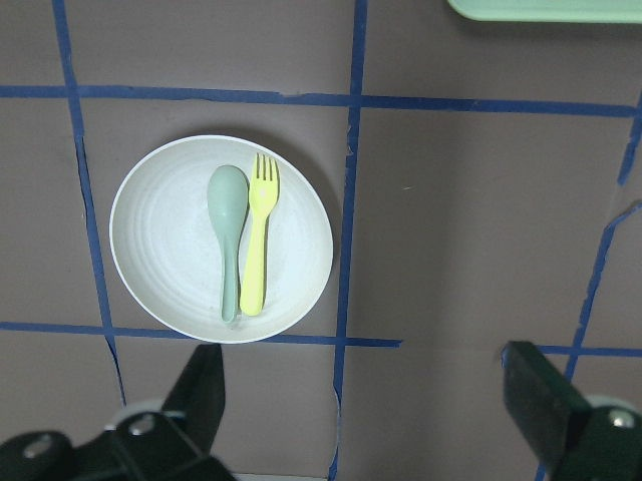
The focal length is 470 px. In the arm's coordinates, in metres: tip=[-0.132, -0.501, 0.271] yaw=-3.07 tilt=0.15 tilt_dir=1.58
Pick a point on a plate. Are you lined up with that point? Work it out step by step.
Plate: pixel (166, 255)
Where the gripper would land: (351, 175)
Error right in the picture ≈ -0.176 m
Error up in the picture ≈ -0.074 m
Picture right, in the arm's axes = (cos(yaw), sin(yaw)) = (cos(-3.07), sin(-3.07)) = (-0.997, -0.072)
Picture up, in the arm's axes = (-sin(yaw), cos(yaw)) = (0.072, -0.997)
Move = error right × picture right + error up × picture up = -0.176 × (-0.997, -0.072) + (-0.074) × (0.072, -0.997) = (0.170, 0.086) m
New position = tip + move = (-0.132, -0.501) + (0.170, 0.086) = (0.038, -0.415) m
Distance to move = √(0.170² + 0.086²) = 0.191 m
Lined up (within 0.02 m)? 0.191 ≥ 0.02, so no
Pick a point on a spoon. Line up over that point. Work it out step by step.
Spoon: pixel (228, 182)
Where the gripper would land: (351, 175)
Error right in the picture ≈ -0.107 m
Error up in the picture ≈ -0.002 m
Picture right, in the arm's axes = (cos(yaw), sin(yaw)) = (cos(-3.07), sin(-3.07)) = (-0.997, -0.072)
Picture up, in the arm's axes = (-sin(yaw), cos(yaw)) = (0.072, -0.997)
Move = error right × picture right + error up × picture up = -0.107 × (-0.997, -0.072) + (-0.002) × (0.072, -0.997) = (0.107, 0.010) m
New position = tip + move = (-0.132, -0.501) + (0.107, 0.010) = (-0.025, -0.491) m
Distance to move = √(0.107² + 0.010²) = 0.107 m
Lined up already (within 0.02 m)? 0.107 ≥ 0.02, so no
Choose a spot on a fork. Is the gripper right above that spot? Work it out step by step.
Fork: pixel (264, 180)
Where the gripper would land: (351, 175)
Error right in the picture ≈ -0.075 m
Error up in the picture ≈ -0.002 m
Picture right, in the arm's axes = (cos(yaw), sin(yaw)) = (cos(-3.07), sin(-3.07)) = (-0.997, -0.072)
Picture up, in the arm's axes = (-sin(yaw), cos(yaw)) = (0.072, -0.997)
Move = error right × picture right + error up × picture up = -0.075 × (-0.997, -0.072) + (-0.002) × (0.072, -0.997) = (0.075, 0.007) m
New position = tip + move = (-0.132, -0.501) + (0.075, 0.007) = (-0.057, -0.494) m
Distance to move = √(0.075² + 0.007²) = 0.075 m
Lined up (within 0.02 m)? 0.075 ≥ 0.02, so no
